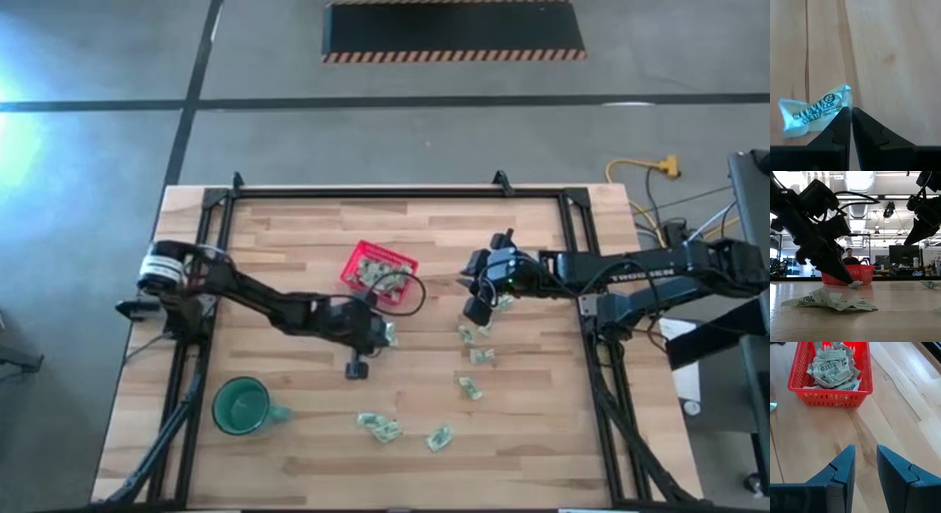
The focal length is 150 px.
Measured from the camera, the surface at (858, 13) is 0.17 m away.
The worktop seen at (912, 57) lies at roughly 0.15 m from the camera.
Along the camera's viewing axis, the surface at (930, 94) is 0.13 m out.
Along the camera's viewing axis, the surface at (871, 141) is 0.06 m out.
From the lens, the surface at (916, 59) is about 0.15 m away.
Relative to the camera, the surface at (899, 41) sits at a depth of 0.16 m.
